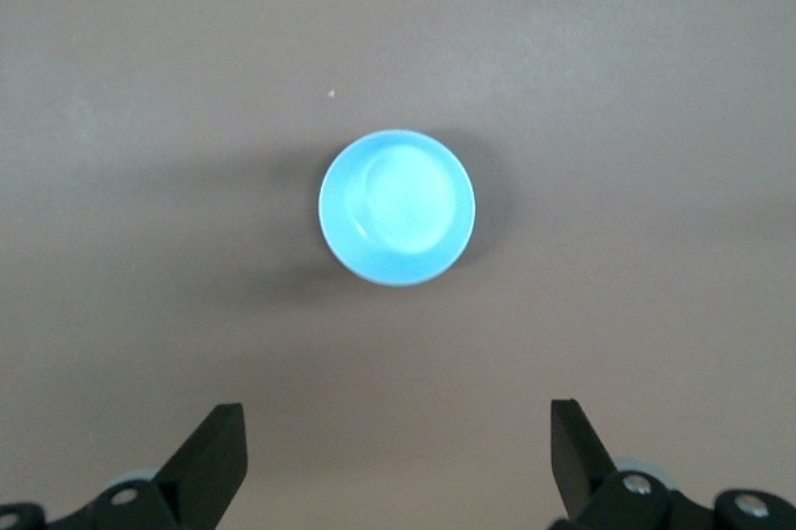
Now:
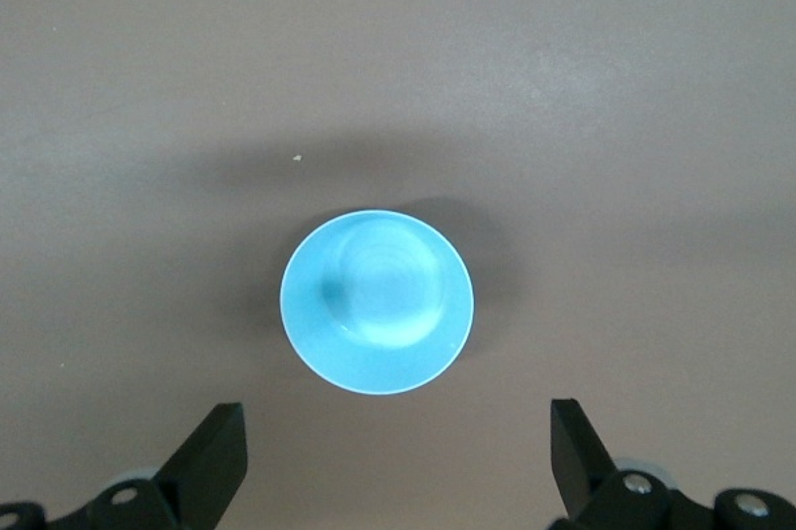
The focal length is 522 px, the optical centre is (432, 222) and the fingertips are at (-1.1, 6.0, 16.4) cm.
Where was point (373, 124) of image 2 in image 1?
[395, 65]
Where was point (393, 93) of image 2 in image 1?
[409, 39]
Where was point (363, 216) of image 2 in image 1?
[386, 138]
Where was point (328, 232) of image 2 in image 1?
[355, 154]
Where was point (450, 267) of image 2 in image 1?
[457, 184]
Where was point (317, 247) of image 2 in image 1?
[347, 166]
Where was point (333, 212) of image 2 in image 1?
[360, 139]
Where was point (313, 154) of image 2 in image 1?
[344, 90]
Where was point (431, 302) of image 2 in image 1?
[441, 216]
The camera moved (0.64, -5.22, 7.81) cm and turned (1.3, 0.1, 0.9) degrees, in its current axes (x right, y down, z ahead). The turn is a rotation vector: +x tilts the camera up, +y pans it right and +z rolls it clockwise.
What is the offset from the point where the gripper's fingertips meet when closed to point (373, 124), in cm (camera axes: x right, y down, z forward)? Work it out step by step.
In image 1: (395, 65)
Lens distortion: small
Corrected for the turn = (395, 65) rotated by (-1.3, -0.1, -0.9) degrees = (392, 78)
Shift in y = 78 - 124 = -46 px
Pixels from centre = 78 - 222 = -144 px
Depth = (focal length × move down - pixels from centre × move ahead) / shift = (522 × (-5.22) - (-144) × 7.81) / (-46) = (-2724.84 - (-1124.64)) / (-46) = -1600.2 / (-46) = 34.8 cm
Right of the camera = (x - centre x) × depth / focal length = (373 - 432) × 34.8 / 522 = -3.9 cm
Down from the camera = (y - centre y) × depth / focal length = (124 - 222) × 34.8 / 522 = -6.5 cm
From the fingertips = (right, down, depth) - fingertips = (-3.9, -6.5, 34.8) - (-1.1, 6.0, 16.4) = (-2.8, -12.5, 18.4) cm
Between the fingers? no
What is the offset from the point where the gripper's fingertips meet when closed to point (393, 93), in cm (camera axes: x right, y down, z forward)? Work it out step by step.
In image 1: (409, 39)
Lens distortion: small
Corrected for the turn = (409, 39) rotated by (-1.3, -0.1, -0.9) degrees = (406, 53)
Shift in y = 53 - 93 = -40 px
Pixels from centre = 53 - 222 = -169 px
Depth = (focal length × move down - pixels from centre × move ahead) / shift = (522 × (-5.22) - (-169) × 7.81) / (-40) = (-2724.84 - (-1319.89)) / (-40) = -1404.95 / (-40) = 35.1 cm
Right of the camera = (x - centre x) × depth / focal length = (393 - 432) × 35.1 / 522 = -2.6 cm
Down from the camera = (y - centre y) × depth / focal length = (93 - 222) × 35.1 / 522 = -8.7 cm
From the fingertips = (right, down, depth) - fingertips = (-2.6, -8.7, 35.1) - (-1.1, 6.0, 16.4) = (-1.5, -14.7, 18.7) cm
Between the fingers? no
